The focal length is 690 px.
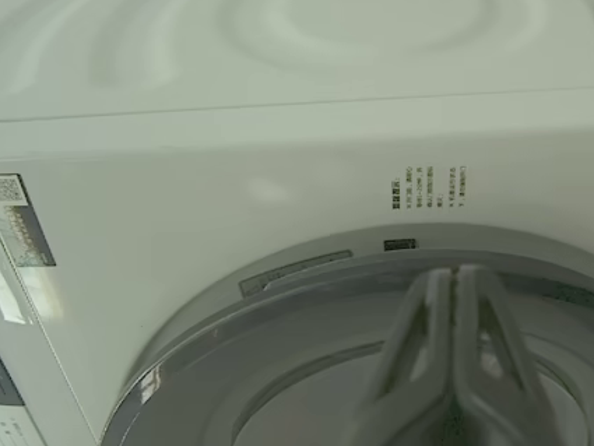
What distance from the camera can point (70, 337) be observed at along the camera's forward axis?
0.41 meters

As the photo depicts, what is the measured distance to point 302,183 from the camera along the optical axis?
34.8 centimetres

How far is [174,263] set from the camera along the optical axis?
14.88 inches

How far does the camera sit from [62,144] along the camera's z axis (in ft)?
1.19

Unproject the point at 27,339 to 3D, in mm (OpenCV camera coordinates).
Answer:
(-142, 62, 417)

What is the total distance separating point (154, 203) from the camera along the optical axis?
0.36 metres

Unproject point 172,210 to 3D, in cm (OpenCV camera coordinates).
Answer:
(-5.9, -0.7, 36.1)

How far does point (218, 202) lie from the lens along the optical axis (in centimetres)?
35.7

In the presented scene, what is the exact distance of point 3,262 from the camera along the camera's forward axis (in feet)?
1.28

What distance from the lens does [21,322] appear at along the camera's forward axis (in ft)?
1.35

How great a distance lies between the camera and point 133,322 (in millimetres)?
402
